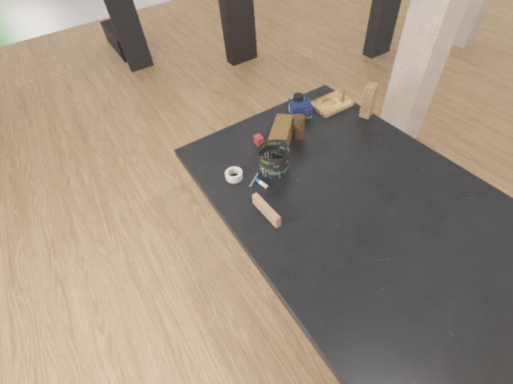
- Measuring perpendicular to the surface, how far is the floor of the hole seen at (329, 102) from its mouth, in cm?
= 1.0
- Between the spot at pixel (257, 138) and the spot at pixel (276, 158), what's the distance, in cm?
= 9.1
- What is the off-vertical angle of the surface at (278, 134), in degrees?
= 90
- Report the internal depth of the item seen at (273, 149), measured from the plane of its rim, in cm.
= 6.7
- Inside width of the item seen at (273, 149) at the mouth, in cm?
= 8.4
